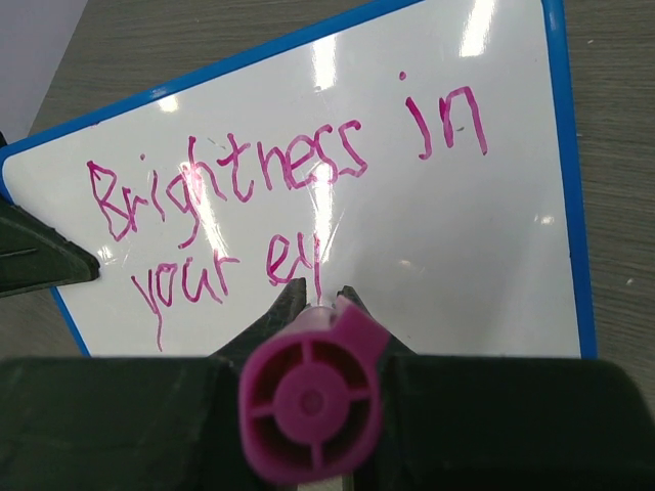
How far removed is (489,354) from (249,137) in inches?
5.76

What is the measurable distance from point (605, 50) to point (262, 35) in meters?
0.29

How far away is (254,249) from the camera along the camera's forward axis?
0.20 meters

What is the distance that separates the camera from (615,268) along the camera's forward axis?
0.689 ft

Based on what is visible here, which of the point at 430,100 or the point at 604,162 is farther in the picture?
the point at 604,162

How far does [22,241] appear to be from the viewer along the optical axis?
230mm

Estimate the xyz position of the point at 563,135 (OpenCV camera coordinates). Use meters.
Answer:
(0.083, -0.039, 0.141)

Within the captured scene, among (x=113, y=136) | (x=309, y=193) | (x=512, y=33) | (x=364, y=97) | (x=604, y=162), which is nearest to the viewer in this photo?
(x=512, y=33)

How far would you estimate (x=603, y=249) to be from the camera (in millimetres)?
215

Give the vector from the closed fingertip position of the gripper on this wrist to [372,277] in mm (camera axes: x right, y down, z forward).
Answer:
(22, -3, 32)

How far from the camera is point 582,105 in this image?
23.8 cm

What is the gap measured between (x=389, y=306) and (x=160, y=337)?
144 millimetres

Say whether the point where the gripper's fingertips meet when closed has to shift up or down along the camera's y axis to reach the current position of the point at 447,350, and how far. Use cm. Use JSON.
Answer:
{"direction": "down", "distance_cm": 3.0}

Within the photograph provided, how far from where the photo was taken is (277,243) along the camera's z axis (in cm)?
19.2

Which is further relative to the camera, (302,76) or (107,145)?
(107,145)

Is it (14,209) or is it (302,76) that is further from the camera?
(14,209)

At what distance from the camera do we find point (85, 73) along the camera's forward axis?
53.5cm

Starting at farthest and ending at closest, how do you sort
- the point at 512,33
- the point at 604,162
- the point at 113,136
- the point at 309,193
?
the point at 604,162, the point at 113,136, the point at 309,193, the point at 512,33

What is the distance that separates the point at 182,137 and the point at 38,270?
131 millimetres

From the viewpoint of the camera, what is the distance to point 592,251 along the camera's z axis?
217 mm

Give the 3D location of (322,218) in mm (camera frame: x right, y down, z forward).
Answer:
(-3, -12, 180)

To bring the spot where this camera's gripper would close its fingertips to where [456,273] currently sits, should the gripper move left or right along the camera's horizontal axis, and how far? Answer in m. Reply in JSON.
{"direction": "right", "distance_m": 0.057}

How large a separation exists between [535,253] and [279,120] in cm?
11.7

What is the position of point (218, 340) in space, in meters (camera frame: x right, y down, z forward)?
(-0.063, 0.054, 0.228)

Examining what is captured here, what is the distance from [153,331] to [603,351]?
9.82 inches

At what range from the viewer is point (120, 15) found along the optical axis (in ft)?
1.75

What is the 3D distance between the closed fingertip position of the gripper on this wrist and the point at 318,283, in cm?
4.3
